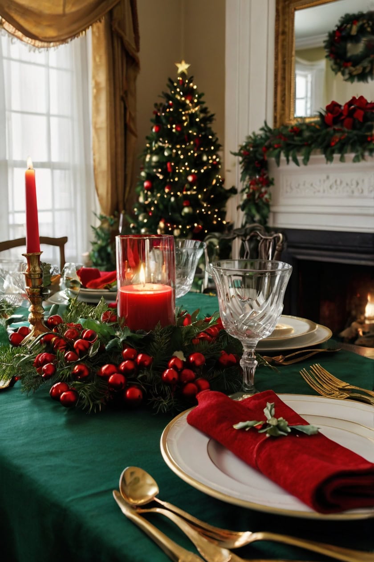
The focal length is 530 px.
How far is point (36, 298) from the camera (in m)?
1.008
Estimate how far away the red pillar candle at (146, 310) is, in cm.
89.2
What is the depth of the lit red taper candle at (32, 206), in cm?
100.8
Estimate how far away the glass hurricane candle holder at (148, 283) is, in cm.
89.7
